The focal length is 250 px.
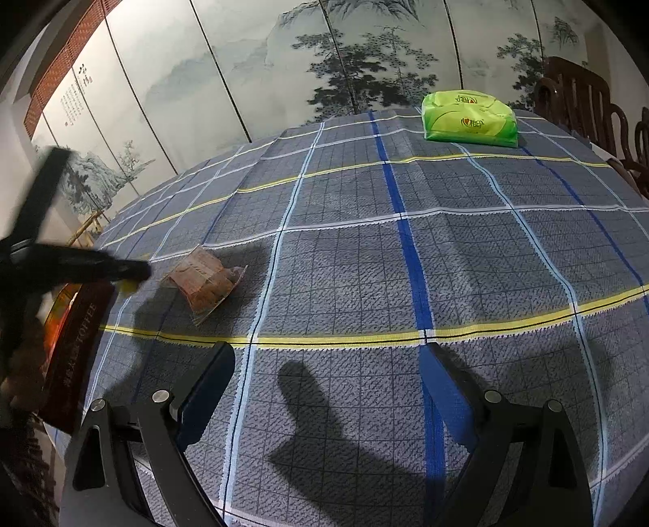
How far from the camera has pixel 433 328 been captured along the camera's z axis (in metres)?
0.13

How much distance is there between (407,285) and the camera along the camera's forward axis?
15.1cm

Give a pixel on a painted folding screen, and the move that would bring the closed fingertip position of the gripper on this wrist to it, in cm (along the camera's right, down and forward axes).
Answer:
(325, 61), offset (-0.4, -86.7, 57.7)

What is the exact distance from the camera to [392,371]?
119mm

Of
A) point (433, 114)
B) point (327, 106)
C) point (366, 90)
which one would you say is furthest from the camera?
point (327, 106)

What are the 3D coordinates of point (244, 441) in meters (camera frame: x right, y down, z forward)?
(-0.045, 0.092, 0.110)

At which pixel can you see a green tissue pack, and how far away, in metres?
(469, 118), 0.236 metres

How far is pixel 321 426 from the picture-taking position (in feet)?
0.36

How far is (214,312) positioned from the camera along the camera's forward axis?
18.2cm

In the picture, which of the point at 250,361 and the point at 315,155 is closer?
the point at 250,361

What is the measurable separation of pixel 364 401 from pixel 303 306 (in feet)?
0.24

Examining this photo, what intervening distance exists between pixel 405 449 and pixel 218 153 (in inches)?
52.03

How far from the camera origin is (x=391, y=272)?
16.1 cm

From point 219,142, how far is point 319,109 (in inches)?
20.12

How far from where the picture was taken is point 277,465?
0.10 meters

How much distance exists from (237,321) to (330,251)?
0.09m

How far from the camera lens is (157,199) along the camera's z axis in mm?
503

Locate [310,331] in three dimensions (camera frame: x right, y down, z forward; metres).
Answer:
(-0.009, 0.034, 0.149)

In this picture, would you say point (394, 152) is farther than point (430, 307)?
Yes
